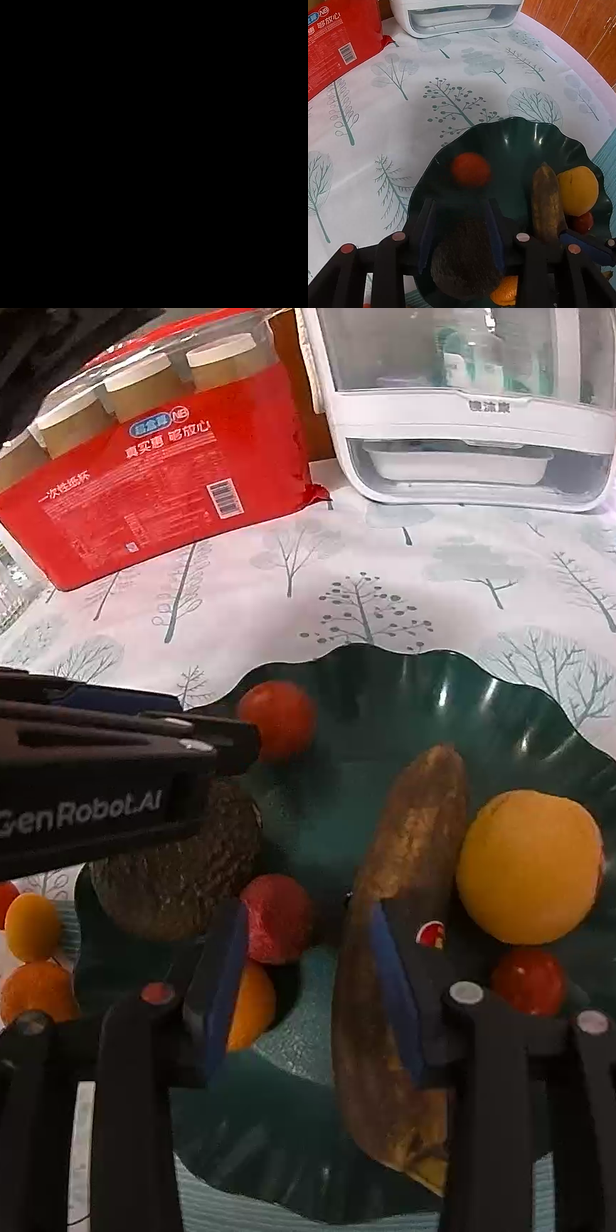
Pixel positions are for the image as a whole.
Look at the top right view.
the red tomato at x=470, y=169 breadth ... 4 cm
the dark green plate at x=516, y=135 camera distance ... 18 cm
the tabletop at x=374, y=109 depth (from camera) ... 21 cm
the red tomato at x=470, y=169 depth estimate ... 16 cm
